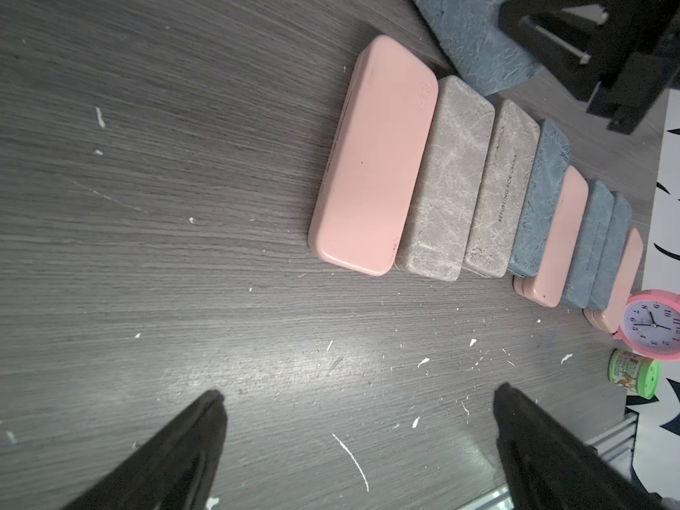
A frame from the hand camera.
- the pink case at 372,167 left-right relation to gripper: right
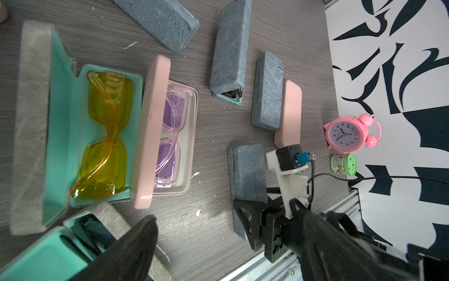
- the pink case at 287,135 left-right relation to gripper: right
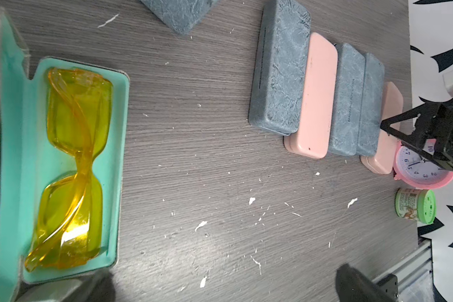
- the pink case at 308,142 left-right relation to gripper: right
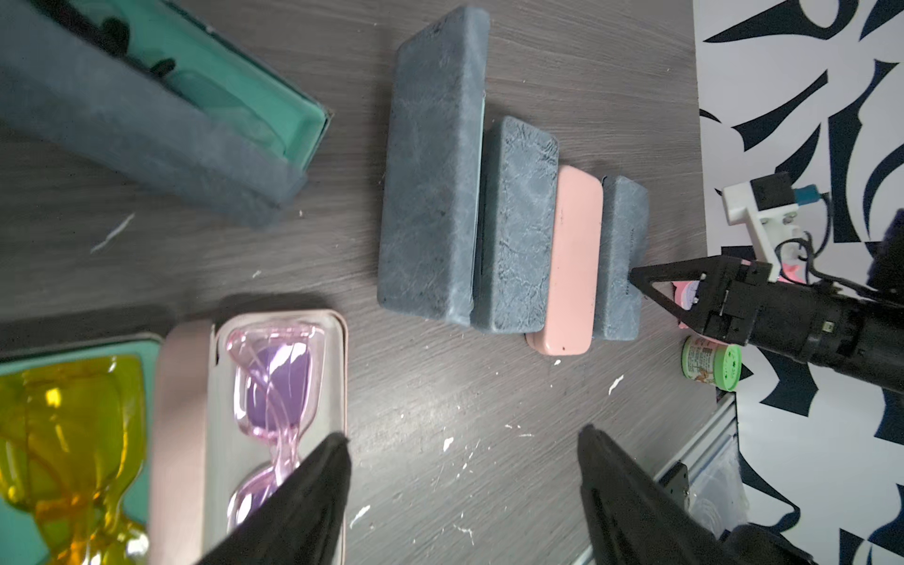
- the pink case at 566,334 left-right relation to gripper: right
